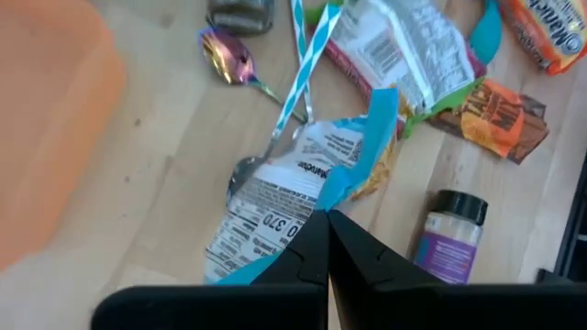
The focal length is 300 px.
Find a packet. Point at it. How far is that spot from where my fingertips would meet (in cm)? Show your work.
Where the fingertips would meet: at (323, 219), depth ≈ 11.0 cm
Packet: at (498, 119), depth ≈ 29.3 cm
Forward = object depth − fingertip depth = 29.3 − 11.0 = 18.3 cm
Right of the fingertips ≈ 19.2 cm
Down from the fingertips ≈ -6.7 cm
Straight-line distance = √(forward² + right² + down²) = √(18.3² + 19.2² + (-6.7)²) = 27.4 cm
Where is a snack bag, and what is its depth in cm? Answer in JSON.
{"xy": [545, 21], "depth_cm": 30.0}
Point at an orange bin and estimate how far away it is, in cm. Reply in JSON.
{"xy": [61, 71], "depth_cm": 23.1}
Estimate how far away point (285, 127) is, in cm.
26.9
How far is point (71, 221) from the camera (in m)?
0.228
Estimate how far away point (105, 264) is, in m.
0.233
